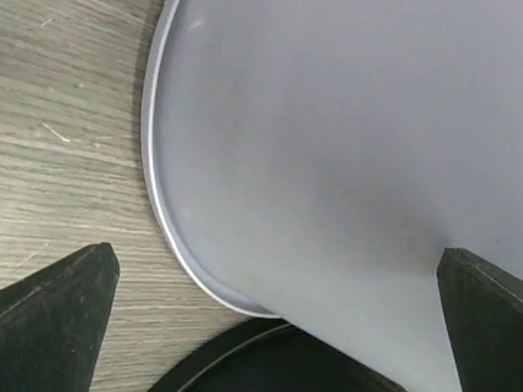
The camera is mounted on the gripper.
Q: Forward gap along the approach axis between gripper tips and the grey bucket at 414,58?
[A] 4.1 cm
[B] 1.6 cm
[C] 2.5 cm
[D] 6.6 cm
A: [A]
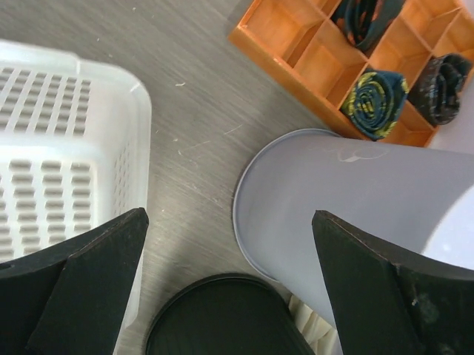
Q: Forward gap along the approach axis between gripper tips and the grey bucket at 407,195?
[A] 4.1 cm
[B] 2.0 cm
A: [A]
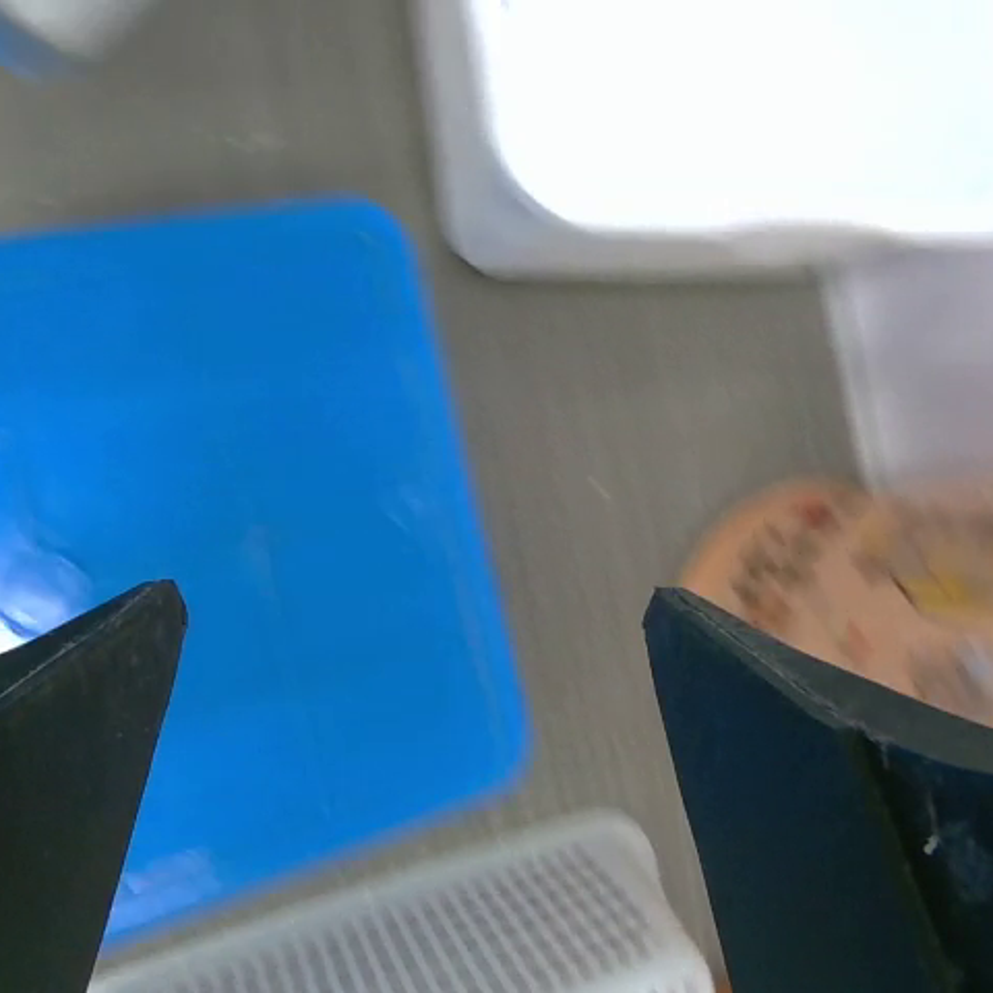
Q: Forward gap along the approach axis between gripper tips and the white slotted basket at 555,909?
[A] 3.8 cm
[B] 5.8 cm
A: [A]
